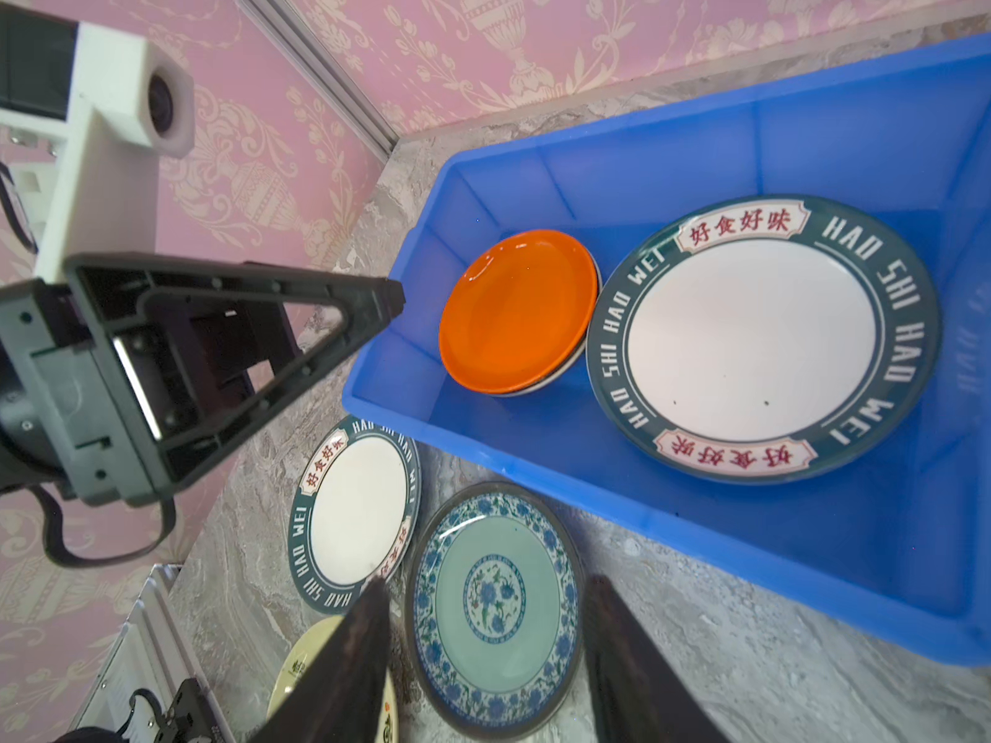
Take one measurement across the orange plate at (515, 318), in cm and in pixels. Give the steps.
Physical span ~ 14.8 cm
Edges: (461, 384), (576, 240)
Span in pixels = sqrt((576 - 461)**2 + (384 - 240)**2) = 184 px
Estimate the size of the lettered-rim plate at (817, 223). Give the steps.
Physical span ~ 17.7 cm
Edges: (751, 198), (776, 482)
Span in pixels = sqrt((776 - 751)**2 + (482 - 198)**2) = 285 px
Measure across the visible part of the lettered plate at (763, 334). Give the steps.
Physical span ~ 17.7 cm
Edges: (758, 197), (769, 482)
Span in pixels = sqrt((769 - 758)**2 + (482 - 197)**2) = 285 px
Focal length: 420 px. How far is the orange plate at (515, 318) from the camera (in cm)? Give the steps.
Distance from the camera = focal length * physical span / span in pixels = 420 * 14.8 / 184 = 33.8 cm
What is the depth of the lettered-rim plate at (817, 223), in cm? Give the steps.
Distance from the camera = focal length * physical span / span in pixels = 420 * 17.7 / 285 = 26.1 cm
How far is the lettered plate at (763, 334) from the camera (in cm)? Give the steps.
Distance from the camera = focal length * physical span / span in pixels = 420 * 17.7 / 285 = 26.1 cm
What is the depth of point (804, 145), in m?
0.248
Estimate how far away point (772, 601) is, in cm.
22.6
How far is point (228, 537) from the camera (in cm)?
53.1
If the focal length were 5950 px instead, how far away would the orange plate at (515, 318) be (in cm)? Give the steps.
Distance from the camera = focal length * physical span / span in pixels = 5950 * 14.8 / 184 = 478.6 cm
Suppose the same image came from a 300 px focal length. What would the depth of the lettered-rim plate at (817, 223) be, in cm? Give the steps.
Distance from the camera = focal length * physical span / span in pixels = 300 * 17.7 / 285 = 18.6 cm
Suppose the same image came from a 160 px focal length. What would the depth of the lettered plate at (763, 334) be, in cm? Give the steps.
Distance from the camera = focal length * physical span / span in pixels = 160 * 17.7 / 285 = 9.9 cm
